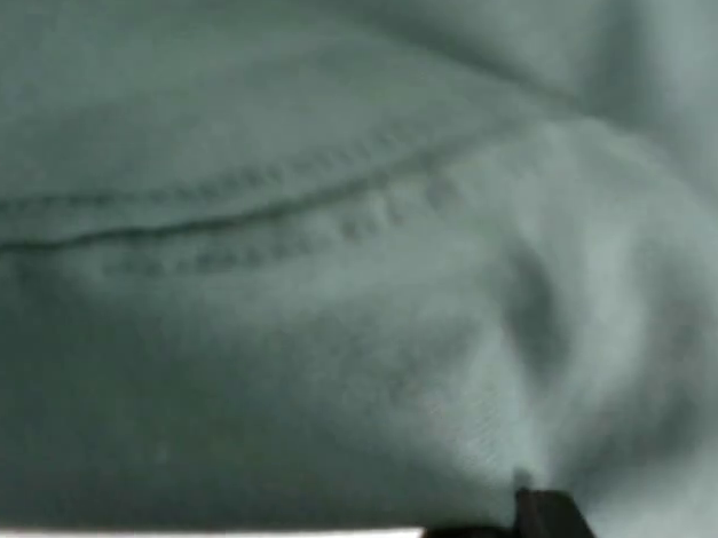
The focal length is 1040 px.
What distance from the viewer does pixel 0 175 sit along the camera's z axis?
13.5 cm

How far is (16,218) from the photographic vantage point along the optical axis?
13.5 centimetres

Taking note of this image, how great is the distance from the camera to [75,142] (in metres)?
0.138

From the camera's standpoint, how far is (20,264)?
0.136m

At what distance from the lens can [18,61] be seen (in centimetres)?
13.4

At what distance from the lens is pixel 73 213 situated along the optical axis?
0.450ft
